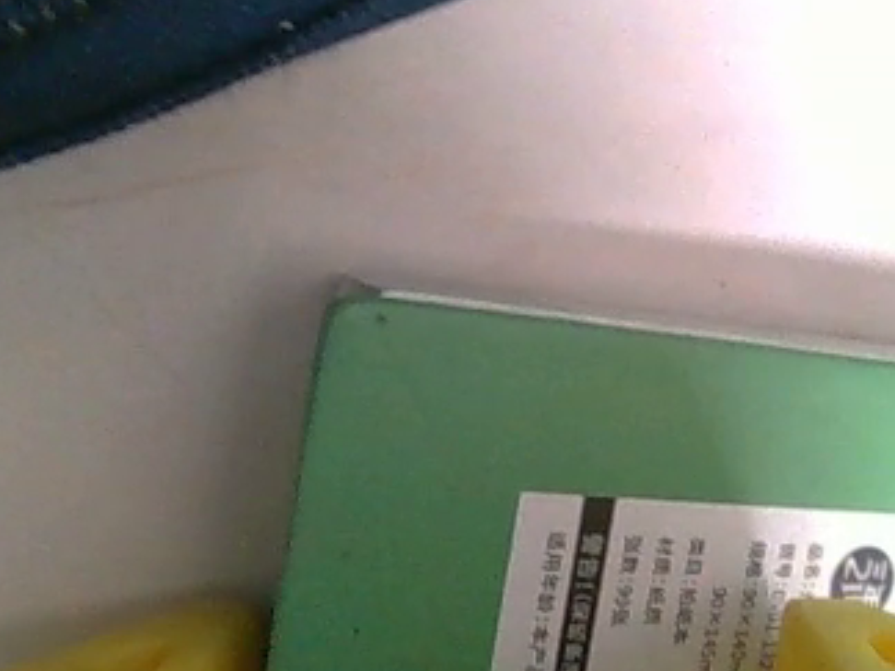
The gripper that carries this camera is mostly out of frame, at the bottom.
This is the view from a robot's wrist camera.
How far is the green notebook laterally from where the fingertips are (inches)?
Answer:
right 0.1
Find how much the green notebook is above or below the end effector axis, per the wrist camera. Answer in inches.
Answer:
up 0.7
